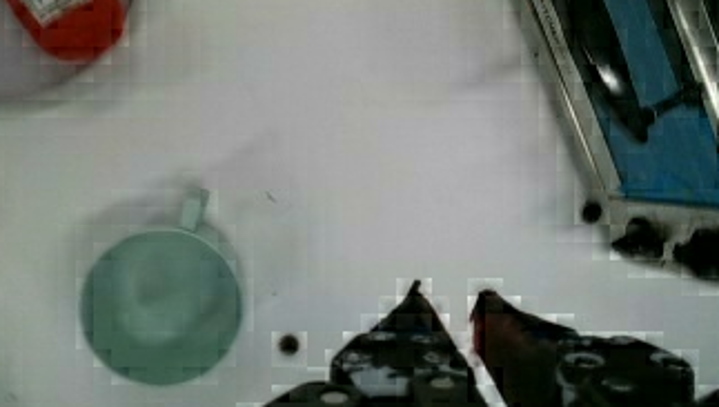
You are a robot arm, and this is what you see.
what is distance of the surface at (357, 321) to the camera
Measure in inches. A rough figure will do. Roughly 17 inches
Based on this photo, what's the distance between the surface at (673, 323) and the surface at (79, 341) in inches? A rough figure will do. Roughly 15 inches
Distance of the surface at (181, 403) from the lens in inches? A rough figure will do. Roughly 17 inches
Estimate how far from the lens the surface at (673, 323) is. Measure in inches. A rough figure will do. Roughly 17 inches
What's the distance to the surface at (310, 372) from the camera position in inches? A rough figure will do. Roughly 17 inches
